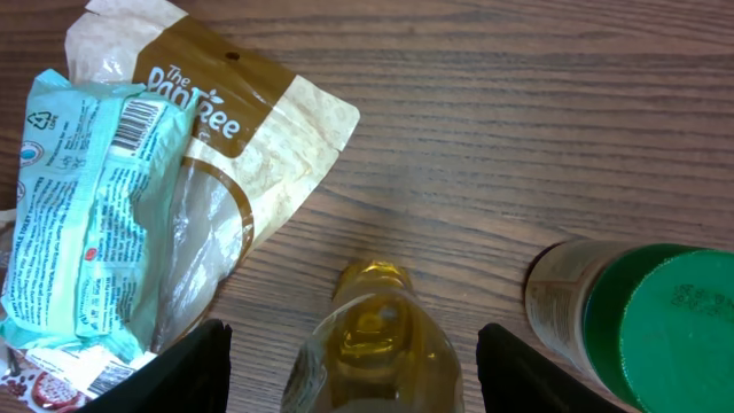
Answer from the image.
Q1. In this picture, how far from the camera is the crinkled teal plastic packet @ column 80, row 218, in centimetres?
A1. 15

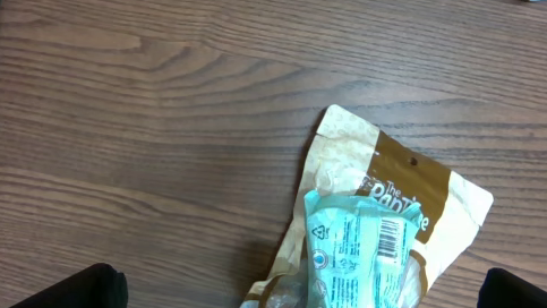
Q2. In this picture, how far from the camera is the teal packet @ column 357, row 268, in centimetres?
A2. 24

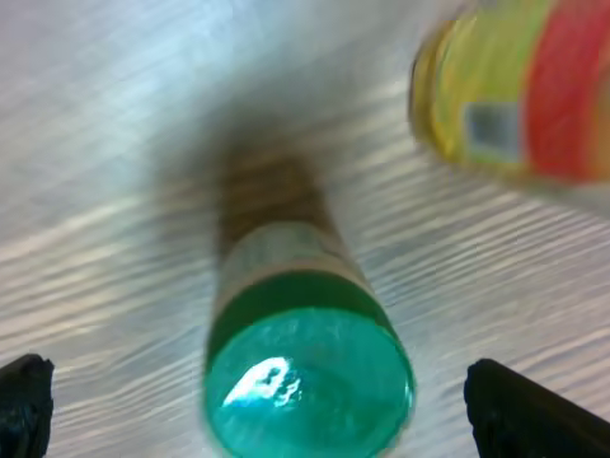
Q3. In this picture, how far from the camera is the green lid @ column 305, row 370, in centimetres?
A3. 12

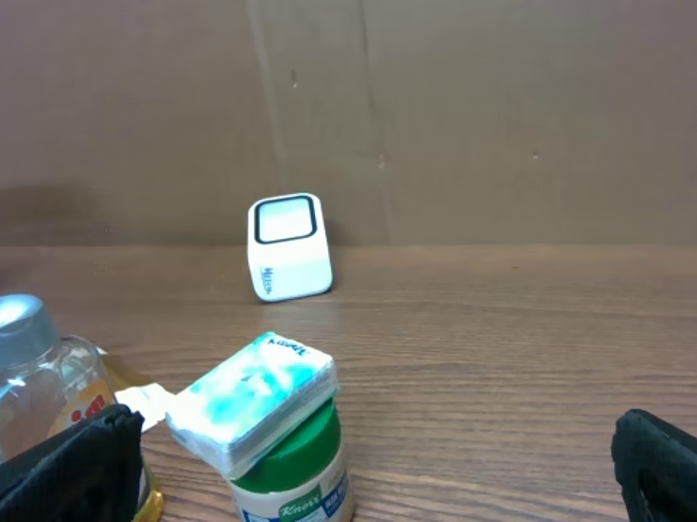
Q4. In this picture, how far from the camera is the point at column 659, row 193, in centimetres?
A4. 52

